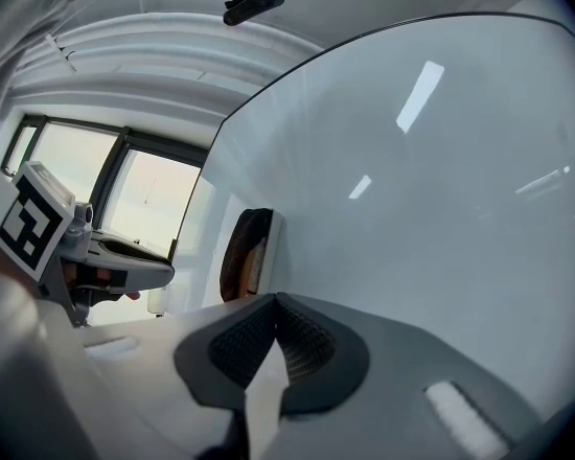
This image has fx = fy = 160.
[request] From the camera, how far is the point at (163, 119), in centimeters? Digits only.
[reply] 74.2
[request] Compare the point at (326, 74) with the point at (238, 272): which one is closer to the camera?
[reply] point at (238, 272)
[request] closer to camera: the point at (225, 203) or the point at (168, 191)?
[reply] point at (225, 203)
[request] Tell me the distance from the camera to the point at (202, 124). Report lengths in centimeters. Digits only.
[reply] 80.2
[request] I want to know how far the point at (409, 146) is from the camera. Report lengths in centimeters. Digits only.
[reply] 12.8
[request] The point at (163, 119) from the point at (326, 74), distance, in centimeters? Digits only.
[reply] 114.8
